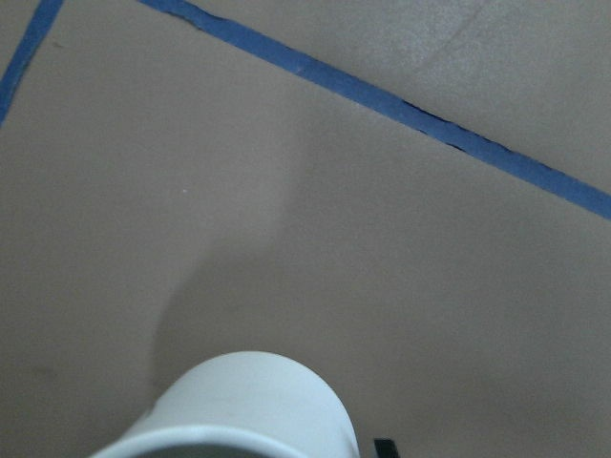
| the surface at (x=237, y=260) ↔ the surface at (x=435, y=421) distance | 10.9 cm |
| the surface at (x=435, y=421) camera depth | 18.8 cm |
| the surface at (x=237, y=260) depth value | 18.9 cm |
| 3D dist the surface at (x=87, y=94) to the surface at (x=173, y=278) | 8.7 cm |
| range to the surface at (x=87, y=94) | 18.9 cm |
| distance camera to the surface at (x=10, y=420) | 18.8 cm |
